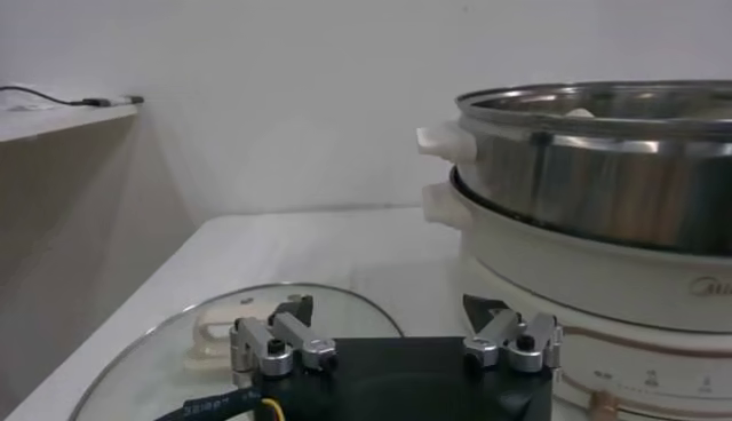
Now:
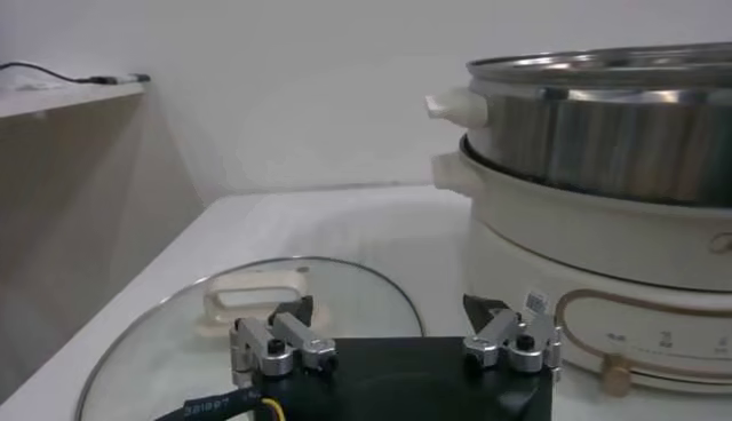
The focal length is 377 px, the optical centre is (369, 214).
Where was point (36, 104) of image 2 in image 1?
[30, 129]
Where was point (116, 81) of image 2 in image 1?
[109, 103]
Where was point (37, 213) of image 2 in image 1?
[24, 232]
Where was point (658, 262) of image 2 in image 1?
[642, 303]
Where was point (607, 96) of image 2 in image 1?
[591, 143]
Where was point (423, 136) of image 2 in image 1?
[415, 159]
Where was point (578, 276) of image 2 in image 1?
[567, 314]
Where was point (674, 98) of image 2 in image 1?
[653, 149]
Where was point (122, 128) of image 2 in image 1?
[114, 149]
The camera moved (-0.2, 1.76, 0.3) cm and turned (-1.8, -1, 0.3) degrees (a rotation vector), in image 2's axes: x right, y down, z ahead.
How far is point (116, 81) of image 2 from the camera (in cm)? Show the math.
Same point in image 1: (109, 103)
Lens distortion: small
Corrected for the turn = (109, 103) rotated by (1.8, 1, -0.3) degrees = (116, 93)
Shift in y = 93 − 81 = 12 px
Pixels from centre = 93 − 214 = -121 px
Depth = (focal length × move down − pixels from centre × move ahead) / shift = (377 × 1.76 − (-121) × 0.3) / 12 = (663.52 − (-36.3)) / 12 = 699.82 / 12 = 58.3 cm
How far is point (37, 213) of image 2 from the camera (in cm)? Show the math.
Same point in image 1: (24, 232)
Lens distortion: small
Corrected for the turn = (24, 232) rotated by (1.8, 1, -0.3) degrees = (36, 222)
Shift in y = 222 − 213 = 9 px, too small to triangulate
Depth ≈ 72.9 cm
